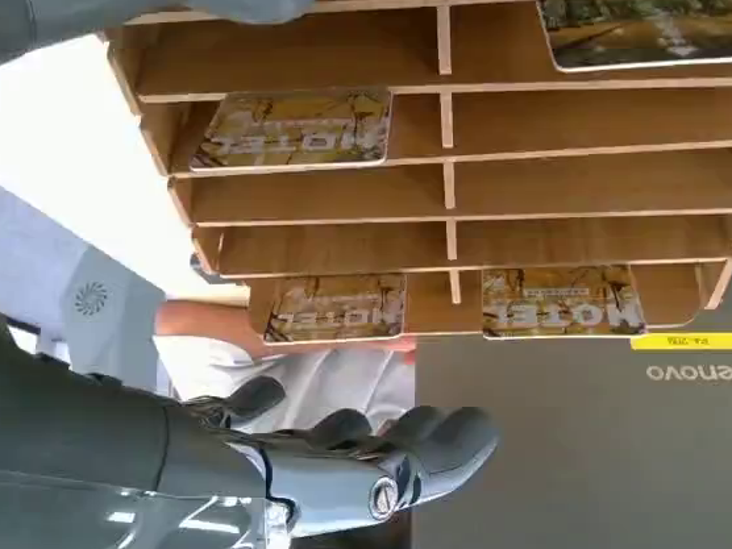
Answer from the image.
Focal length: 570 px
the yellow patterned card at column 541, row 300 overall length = 5.6 cm
